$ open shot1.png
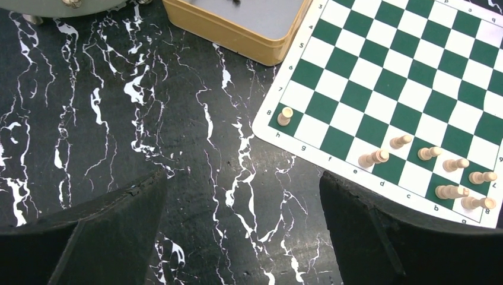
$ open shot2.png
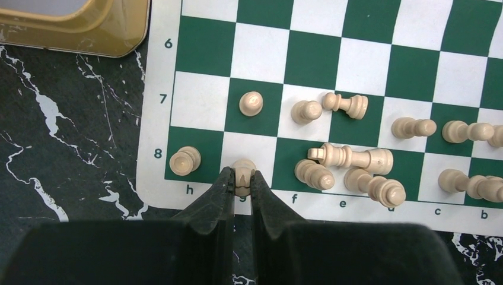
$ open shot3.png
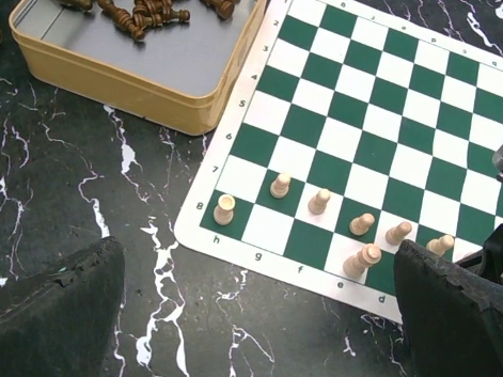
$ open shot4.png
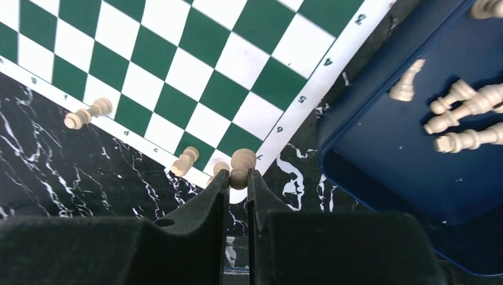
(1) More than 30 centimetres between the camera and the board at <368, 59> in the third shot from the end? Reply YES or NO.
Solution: NO.
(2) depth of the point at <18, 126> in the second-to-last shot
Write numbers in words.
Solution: Forty centimetres.
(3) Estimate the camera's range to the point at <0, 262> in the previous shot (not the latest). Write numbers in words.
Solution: Thirty-six centimetres.
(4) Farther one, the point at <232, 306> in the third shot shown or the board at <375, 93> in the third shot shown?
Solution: The board at <375, 93> in the third shot shown.
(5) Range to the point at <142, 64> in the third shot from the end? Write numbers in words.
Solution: Seventeen centimetres.
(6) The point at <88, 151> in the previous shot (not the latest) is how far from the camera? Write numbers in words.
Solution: Forty centimetres.
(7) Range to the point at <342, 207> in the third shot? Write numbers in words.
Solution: Forty-one centimetres.
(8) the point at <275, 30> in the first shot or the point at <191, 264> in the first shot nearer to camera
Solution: The point at <191, 264> in the first shot.
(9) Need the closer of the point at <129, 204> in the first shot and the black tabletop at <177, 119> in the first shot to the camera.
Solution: The point at <129, 204> in the first shot.
